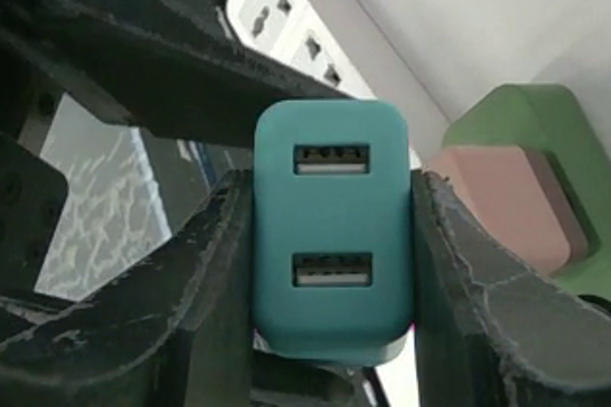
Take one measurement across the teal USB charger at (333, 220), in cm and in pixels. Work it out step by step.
Actual span ≈ 4.2 cm
Opposite edges: (333, 101), (333, 363)
Apparent span = 363 - 101 = 262 px
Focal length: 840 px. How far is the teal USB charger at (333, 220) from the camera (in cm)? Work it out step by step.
Depth = focal length · actual span / apparent span = 840 · 4.2 / 262 = 13.5 cm
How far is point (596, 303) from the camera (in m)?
0.259
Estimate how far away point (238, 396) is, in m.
0.099
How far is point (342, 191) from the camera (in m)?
0.134
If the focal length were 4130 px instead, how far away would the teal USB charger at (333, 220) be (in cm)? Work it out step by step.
Depth = focal length · actual span / apparent span = 4130 · 4.2 / 262 = 66.2 cm
